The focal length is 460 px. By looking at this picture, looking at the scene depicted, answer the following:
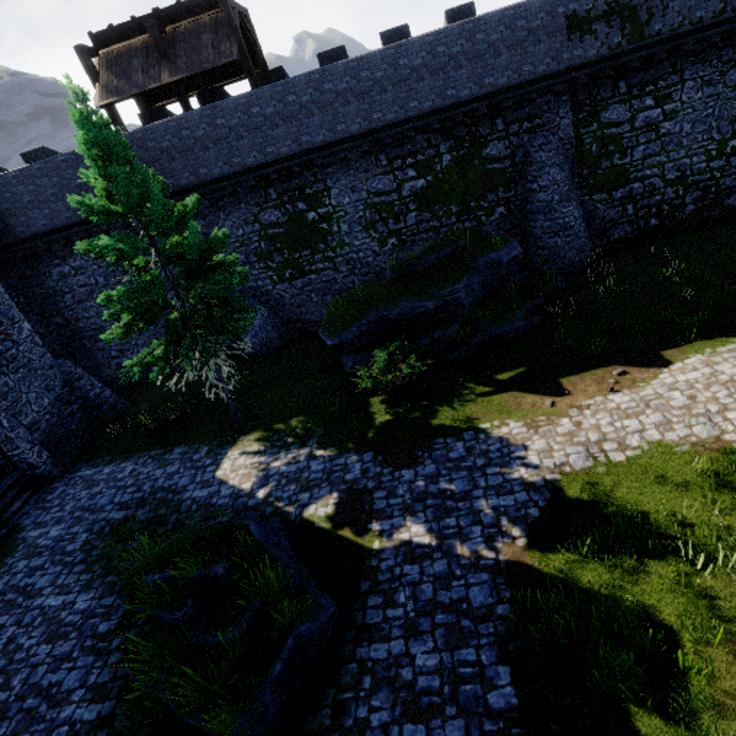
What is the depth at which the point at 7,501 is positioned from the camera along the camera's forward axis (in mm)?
17051

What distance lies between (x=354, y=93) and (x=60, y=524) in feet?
58.7

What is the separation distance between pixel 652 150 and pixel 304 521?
65.1 ft

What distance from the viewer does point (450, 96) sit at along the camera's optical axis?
57.0ft

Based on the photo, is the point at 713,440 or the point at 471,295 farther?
the point at 471,295

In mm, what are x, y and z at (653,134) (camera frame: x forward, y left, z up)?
(17922, -11969, 9765)

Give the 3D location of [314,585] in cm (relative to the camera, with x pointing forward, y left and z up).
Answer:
(920, 96, -410)

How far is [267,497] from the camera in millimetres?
12888

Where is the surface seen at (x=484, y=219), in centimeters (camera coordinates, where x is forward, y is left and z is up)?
(2010, -528, 667)

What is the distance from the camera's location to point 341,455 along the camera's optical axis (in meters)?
13.3

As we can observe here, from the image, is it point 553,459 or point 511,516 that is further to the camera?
point 553,459

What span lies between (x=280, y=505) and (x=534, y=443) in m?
6.64

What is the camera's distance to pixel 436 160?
19012 mm

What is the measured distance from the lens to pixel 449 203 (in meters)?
19.9

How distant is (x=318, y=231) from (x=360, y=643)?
1670 cm

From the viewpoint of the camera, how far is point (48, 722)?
9517 millimetres

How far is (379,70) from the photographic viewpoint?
17093mm

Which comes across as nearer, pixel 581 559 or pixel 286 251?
pixel 581 559

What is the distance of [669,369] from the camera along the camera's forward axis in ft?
39.5

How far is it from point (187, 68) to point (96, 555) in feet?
56.1

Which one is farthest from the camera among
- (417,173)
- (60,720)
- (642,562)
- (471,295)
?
(417,173)

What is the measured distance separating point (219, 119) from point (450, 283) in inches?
447

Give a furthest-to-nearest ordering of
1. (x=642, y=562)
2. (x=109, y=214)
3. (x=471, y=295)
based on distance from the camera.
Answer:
(x=471, y=295) → (x=109, y=214) → (x=642, y=562)
